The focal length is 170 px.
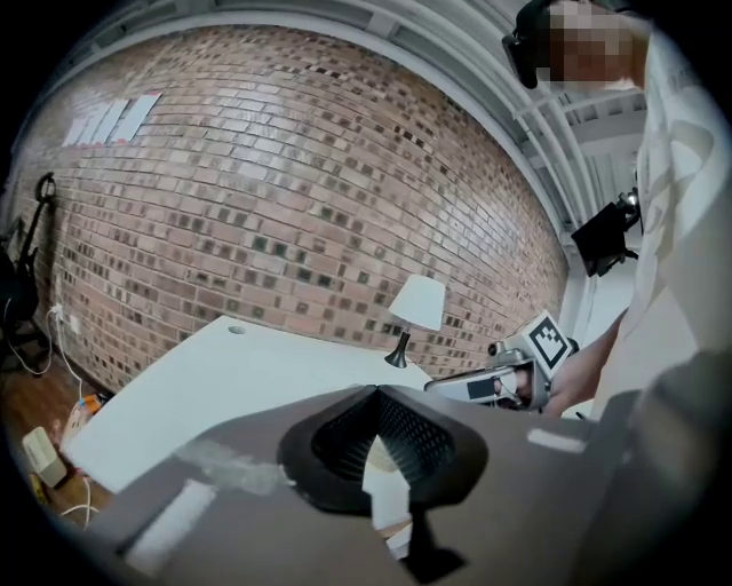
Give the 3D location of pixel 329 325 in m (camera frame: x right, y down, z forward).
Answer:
(-0.156, 0.121, 0.670)

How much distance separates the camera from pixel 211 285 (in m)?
0.495

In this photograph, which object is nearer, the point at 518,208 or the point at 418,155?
the point at 418,155

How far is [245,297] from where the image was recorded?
1.793 feet

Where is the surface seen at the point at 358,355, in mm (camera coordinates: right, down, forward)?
(-41, 233, 648)

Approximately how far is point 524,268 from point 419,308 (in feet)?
4.009

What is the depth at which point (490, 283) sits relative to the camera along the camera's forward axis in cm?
96.2

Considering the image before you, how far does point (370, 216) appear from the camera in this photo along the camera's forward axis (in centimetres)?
65.4

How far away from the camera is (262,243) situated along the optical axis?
0.540 metres

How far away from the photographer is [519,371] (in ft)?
0.504

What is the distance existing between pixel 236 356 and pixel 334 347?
1.159 ft

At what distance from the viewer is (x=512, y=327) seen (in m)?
1.168

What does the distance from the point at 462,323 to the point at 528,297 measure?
0.928 metres

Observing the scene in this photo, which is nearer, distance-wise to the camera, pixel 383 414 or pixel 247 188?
pixel 383 414

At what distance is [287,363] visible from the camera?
42.9 cm

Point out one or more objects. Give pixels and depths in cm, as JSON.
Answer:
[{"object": "brick wall", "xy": [286, 206], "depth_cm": 54.6}]

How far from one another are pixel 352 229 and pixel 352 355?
0.482 m

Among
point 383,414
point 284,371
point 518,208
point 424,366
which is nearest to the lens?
point 383,414
